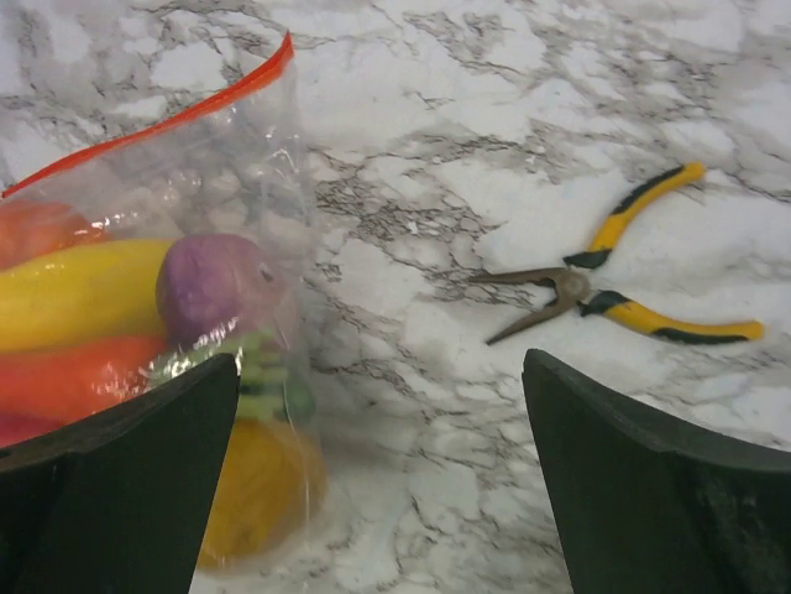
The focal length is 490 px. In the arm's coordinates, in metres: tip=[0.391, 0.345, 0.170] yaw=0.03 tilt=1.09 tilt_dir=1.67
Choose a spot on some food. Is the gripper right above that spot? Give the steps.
Food: pixel (69, 296)
Spot straight below the gripper: (418, 383)
Gap right in the picture: about -0.154 m
Gap up in the picture: about 0.037 m
Picture right, in the arm's axes = (cos(yaw), sin(yaw)) = (cos(0.03), sin(0.03)) = (1.000, 0.030)
Picture up, in the arm's axes = (-sin(yaw), cos(yaw)) = (-0.030, 1.000)
Move = gap right * picture right + gap up * picture up = -0.154 * (1.000, 0.030) + 0.037 * (-0.030, 1.000) = (-0.155, 0.032) m
Target = tip + move = (0.391, 0.345) + (-0.155, 0.032) = (0.236, 0.377) m
Distance to move = sqrt((-0.155)^2 + 0.032^2) = 0.158 m
Lined up (within 0.02 m)? 0.158 >= 0.02, so no
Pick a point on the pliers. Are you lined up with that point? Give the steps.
Pliers: pixel (572, 287)
Spot straight below the gripper: (418, 383)
Gap right in the picture: about 0.093 m
Gap up in the picture: about 0.053 m
Picture right, in the arm's axes = (cos(yaw), sin(yaw)) = (cos(0.03), sin(0.03)) = (1.000, 0.030)
Picture up, in the arm's axes = (-sin(yaw), cos(yaw)) = (-0.030, 1.000)
Move = gap right * picture right + gap up * picture up = 0.093 * (1.000, 0.030) + 0.053 * (-0.030, 1.000) = (0.091, 0.056) m
Target = tip + move = (0.391, 0.345) + (0.091, 0.056) = (0.482, 0.401) m
Distance to move = sqrt(0.091^2 + 0.056^2) = 0.107 m
Lined up (within 0.02 m)? 0.107 >= 0.02, so no
